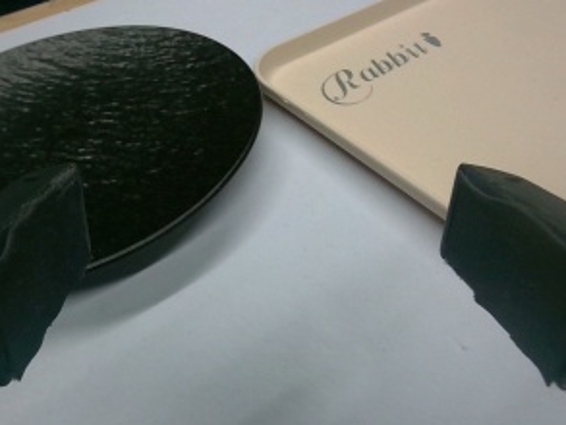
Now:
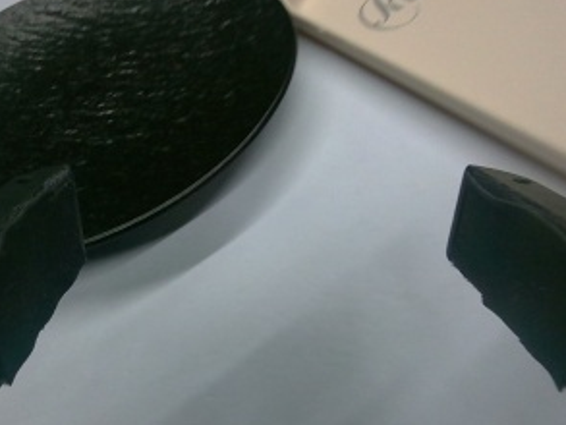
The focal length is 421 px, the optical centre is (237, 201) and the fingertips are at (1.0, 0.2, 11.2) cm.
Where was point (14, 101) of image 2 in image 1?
out of view
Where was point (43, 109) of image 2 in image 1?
[26, 148]
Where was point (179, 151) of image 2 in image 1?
[148, 200]
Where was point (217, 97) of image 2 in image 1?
[187, 153]
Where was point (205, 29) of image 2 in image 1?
[184, 90]
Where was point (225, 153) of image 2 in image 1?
[189, 205]
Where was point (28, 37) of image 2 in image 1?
[19, 80]
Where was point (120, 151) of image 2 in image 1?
[95, 195]
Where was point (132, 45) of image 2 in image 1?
[115, 97]
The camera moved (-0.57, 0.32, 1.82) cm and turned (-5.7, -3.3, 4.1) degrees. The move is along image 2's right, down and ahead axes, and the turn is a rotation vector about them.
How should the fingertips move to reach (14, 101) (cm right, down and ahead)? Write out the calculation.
Same point in image 1: out of view, so can't triangulate
Depth ≈ 21.1 cm
Right of the camera ≈ -11.3 cm
Down from the camera ≈ -5.1 cm
From the fingertips = (right, down, depth) - fingertips = (-11.3, -5.1, 21.1) - (1.0, 0.2, 11.2) = (-12.3, -5.3, 9.9) cm
Would closing now pinch that exact spot? no
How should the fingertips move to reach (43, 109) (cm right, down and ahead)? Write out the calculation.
Same point in image 1: (26, 148)
Lens distortion: small, but the point shifts too little to triangulate reliably
Depth ≈ 20.5 cm
Right of the camera = (x - centre x) × depth / focal length = (43 - 237) × 20.5 / 421 = -9.4 cm
Down from the camera = (y - centre y) × depth / focal length = (109 - 201) × 20.5 / 421 = -4.5 cm
From the fingertips = (right, down, depth) - fingertips = (-9.4, -4.5, 20.5) - (1.0, 0.2, 11.2) = (-10.4, -4.7, 9.3) cm
Would closing now pinch that exact spot? no
